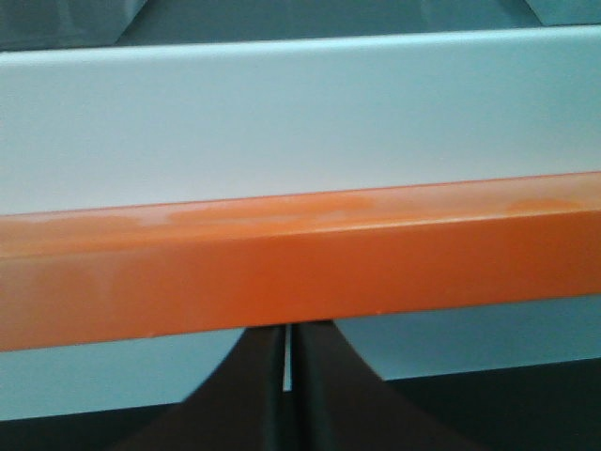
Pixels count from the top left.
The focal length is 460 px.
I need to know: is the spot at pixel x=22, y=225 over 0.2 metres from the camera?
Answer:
no
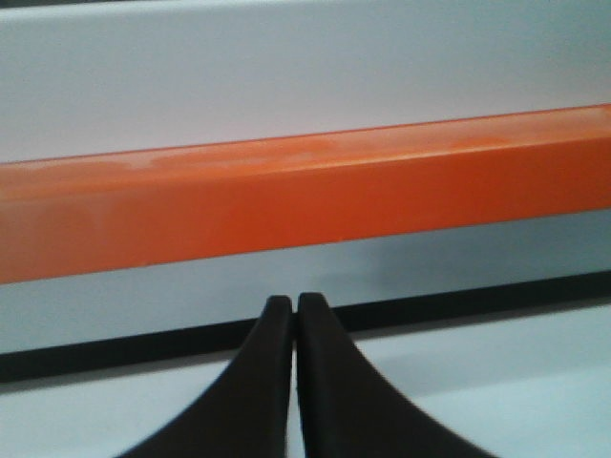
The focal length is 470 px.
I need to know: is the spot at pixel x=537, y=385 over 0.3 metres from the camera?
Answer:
no
